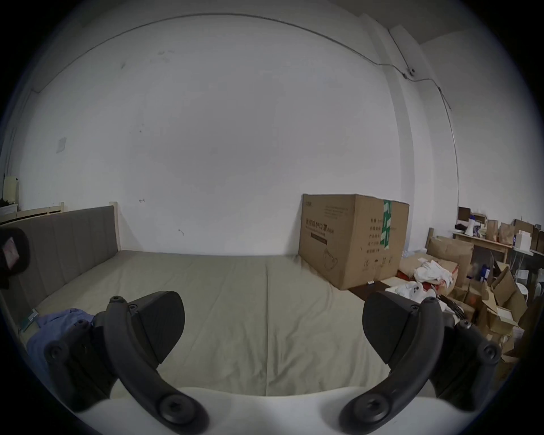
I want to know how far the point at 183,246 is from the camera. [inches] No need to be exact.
42 inches
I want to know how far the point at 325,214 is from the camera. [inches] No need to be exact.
37 inches
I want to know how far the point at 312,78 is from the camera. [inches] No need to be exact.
44 inches
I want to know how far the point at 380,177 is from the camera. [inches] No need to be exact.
57 inches
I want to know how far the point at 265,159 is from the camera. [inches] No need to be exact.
45 inches
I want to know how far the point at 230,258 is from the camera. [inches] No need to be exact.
43 inches
